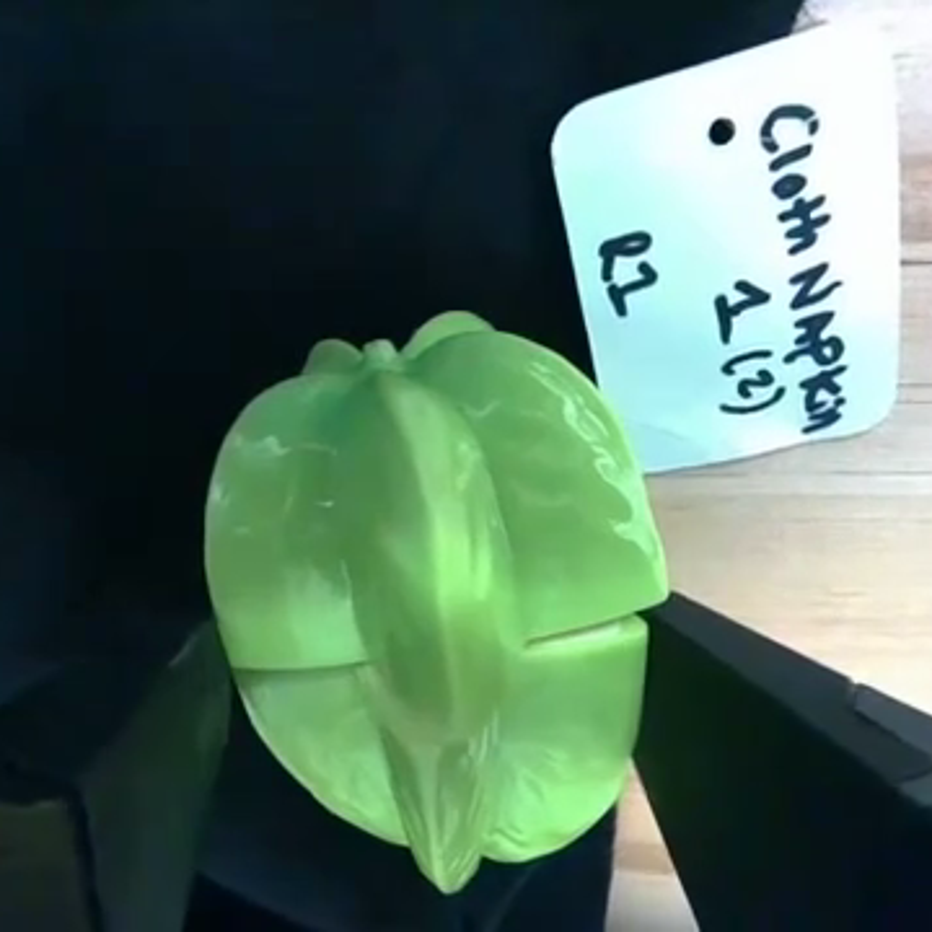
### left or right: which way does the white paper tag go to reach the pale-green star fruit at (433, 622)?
left

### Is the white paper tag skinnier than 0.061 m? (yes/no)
yes

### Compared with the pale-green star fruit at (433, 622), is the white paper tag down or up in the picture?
up

